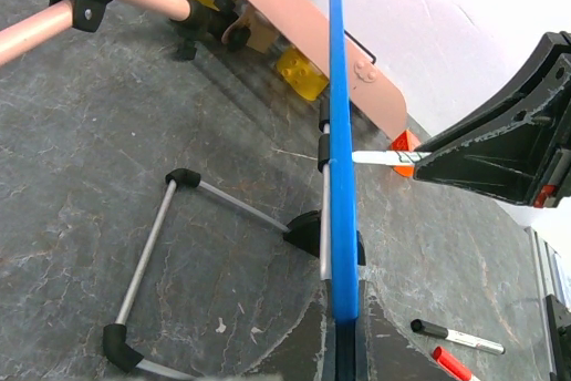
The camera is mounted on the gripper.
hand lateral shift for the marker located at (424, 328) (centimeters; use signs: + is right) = +6.6
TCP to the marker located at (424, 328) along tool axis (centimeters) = 13.0
